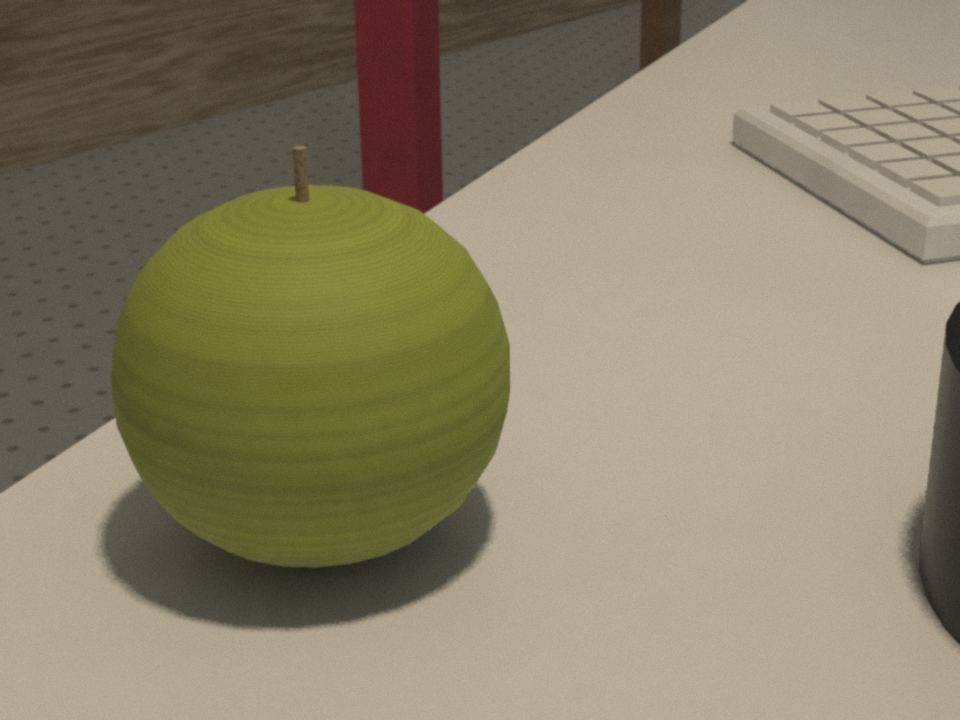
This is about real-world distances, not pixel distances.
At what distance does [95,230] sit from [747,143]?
2.33 m

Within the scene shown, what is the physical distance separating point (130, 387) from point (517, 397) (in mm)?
119

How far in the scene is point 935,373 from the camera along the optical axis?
0.39 m

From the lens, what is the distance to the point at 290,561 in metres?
0.29

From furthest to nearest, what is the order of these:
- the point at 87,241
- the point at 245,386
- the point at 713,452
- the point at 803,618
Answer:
the point at 87,241 > the point at 713,452 > the point at 803,618 > the point at 245,386

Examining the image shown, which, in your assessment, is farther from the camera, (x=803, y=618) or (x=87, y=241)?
(x=87, y=241)

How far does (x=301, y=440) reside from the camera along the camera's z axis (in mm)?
269

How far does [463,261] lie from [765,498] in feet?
0.29

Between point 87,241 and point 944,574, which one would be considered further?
point 87,241

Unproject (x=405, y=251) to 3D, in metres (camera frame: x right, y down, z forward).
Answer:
(-0.013, -0.020, 0.282)

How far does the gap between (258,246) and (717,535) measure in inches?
4.37

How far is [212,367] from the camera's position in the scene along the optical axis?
0.27 metres

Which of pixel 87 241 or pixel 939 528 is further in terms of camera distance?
pixel 87 241

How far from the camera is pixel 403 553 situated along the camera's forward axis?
1.024 feet

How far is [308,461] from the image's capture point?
0.27 meters

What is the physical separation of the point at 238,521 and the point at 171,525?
0.05 m

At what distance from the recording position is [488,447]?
29.5 cm

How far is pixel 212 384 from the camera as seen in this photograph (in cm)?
27.0

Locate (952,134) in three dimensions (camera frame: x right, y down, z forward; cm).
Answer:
(15.6, -7.5, 51.7)

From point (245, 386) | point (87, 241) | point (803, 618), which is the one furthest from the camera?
point (87, 241)

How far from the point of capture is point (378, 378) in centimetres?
27.0

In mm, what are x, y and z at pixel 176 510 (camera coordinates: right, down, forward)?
(-56, 28, 288)

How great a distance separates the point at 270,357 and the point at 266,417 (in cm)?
1.0
